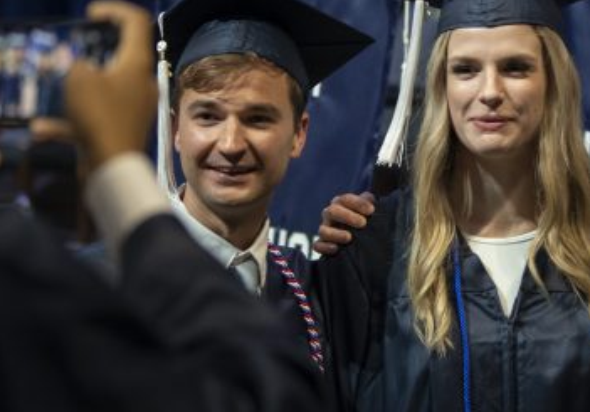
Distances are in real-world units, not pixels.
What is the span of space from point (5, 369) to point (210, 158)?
3.50 metres

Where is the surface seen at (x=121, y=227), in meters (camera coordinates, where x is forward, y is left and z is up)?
(3.26, 0.16, -0.02)

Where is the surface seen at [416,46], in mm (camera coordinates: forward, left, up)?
(7586, -262, 346)

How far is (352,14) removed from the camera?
341 inches

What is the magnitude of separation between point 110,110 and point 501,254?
3.45m

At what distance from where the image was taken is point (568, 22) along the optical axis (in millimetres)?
8546

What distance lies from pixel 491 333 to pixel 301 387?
3.22 m

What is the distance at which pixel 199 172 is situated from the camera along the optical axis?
639cm

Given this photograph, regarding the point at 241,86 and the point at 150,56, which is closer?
the point at 150,56

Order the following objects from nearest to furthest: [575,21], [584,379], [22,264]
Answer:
[22,264] < [584,379] < [575,21]

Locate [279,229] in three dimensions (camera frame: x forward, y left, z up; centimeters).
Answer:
(862, 4, -6)

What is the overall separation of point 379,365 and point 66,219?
7.86 meters

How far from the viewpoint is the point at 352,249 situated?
668 centimetres

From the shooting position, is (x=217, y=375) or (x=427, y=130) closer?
(x=217, y=375)

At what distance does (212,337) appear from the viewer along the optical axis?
122 inches

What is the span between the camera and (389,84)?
8.50 meters

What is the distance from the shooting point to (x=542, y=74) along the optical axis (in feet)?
22.1

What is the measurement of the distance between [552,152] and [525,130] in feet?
0.22

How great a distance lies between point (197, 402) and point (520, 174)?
3761mm

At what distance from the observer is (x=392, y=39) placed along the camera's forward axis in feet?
28.1

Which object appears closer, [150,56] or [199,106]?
[150,56]

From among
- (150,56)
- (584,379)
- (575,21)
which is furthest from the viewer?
(575,21)

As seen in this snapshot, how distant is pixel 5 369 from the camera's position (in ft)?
9.42
